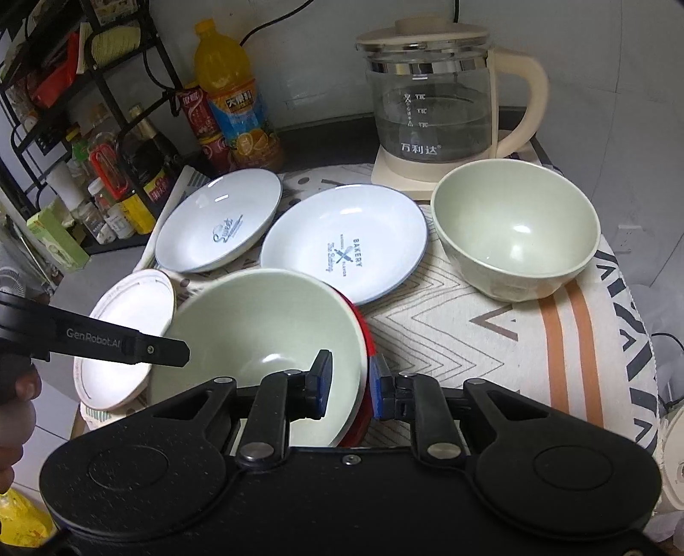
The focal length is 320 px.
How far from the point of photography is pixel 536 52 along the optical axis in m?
0.327

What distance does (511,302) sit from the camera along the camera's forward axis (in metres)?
0.261

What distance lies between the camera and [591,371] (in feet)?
0.667

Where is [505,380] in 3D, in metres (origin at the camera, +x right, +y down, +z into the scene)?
(0.123, 0.078, 0.224)

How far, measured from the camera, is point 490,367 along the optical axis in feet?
0.766

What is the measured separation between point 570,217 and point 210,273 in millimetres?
407

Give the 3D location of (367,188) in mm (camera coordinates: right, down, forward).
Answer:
(19, -109, 361)

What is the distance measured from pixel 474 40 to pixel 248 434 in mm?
340

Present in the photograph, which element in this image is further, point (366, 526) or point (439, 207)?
point (439, 207)

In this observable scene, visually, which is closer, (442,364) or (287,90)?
(442,364)

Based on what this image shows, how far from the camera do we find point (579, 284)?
0.830ft

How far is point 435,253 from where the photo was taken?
0.316m

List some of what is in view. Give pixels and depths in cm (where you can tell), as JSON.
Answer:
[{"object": "script plate", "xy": [218, 223], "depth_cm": 43.8}, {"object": "bakery plate", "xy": [342, 239], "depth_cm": 35.5}, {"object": "patterned cloth", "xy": [491, 324], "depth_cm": 25.4}, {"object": "large green bowl", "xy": [260, 324], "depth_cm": 22.1}, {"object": "red dish", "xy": [364, 329]}, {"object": "glass kettle", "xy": [432, 99]}]

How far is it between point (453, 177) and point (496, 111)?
118 mm

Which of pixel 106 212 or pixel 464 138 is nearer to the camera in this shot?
pixel 464 138

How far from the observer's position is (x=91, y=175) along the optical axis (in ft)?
1.416

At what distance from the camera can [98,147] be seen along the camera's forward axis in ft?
1.097

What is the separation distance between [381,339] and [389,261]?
85 millimetres
